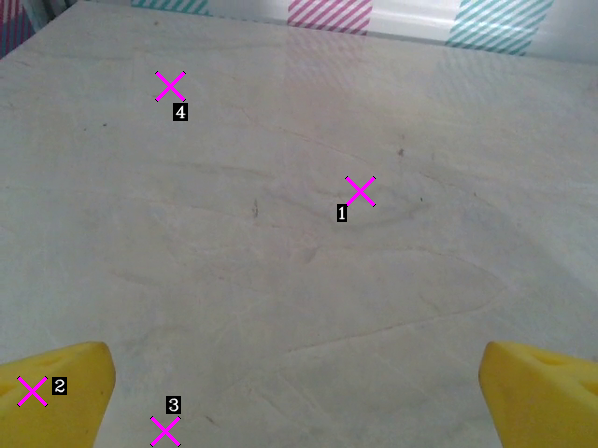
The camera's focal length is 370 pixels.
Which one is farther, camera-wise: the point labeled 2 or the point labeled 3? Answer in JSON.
{"answer": "point labeled 3"}
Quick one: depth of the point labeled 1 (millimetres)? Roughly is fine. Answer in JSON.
{"answer_mm": 224}
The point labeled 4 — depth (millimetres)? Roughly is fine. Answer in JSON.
{"answer_mm": 284}
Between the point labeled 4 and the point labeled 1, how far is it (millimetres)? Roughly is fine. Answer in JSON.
{"answer_mm": 173}
